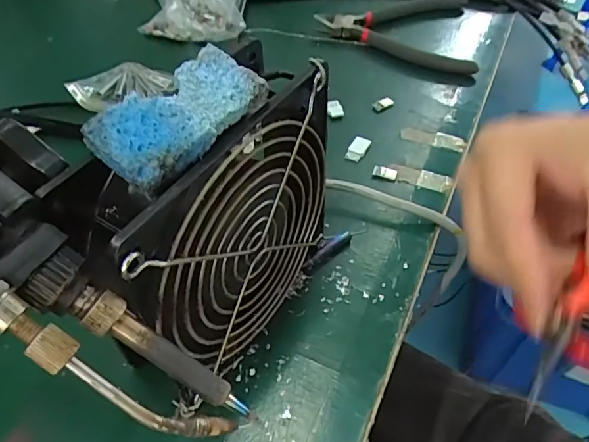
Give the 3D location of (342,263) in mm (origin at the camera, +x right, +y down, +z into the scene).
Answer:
(28, 24, 278)

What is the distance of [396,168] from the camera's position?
0.327 m

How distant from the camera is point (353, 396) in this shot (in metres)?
0.228

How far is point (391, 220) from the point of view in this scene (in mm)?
304

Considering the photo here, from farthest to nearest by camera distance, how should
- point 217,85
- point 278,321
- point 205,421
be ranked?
point 278,321, point 217,85, point 205,421

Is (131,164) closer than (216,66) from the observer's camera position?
Yes

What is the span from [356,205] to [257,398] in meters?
0.134

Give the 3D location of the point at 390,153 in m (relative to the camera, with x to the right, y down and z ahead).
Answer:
(0.068, -0.048, 0.341)

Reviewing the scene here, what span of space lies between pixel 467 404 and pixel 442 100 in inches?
11.05

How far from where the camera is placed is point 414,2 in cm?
48.8

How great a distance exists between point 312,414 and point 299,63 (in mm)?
323

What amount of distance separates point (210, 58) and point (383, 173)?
17.0 centimetres

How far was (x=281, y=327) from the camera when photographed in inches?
9.91

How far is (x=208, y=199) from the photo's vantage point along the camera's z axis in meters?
0.164

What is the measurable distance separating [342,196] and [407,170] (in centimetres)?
5.4

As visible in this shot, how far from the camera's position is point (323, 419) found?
221mm

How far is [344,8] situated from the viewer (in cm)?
50.2

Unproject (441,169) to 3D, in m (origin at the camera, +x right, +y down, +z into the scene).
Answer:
(0.099, -0.035, 0.324)

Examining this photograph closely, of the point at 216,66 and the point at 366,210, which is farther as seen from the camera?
the point at 366,210

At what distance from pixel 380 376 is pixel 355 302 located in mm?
42

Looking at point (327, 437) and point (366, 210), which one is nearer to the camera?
point (327, 437)

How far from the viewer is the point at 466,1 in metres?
0.481

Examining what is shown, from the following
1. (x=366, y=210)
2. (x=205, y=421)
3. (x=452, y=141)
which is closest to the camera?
(x=205, y=421)
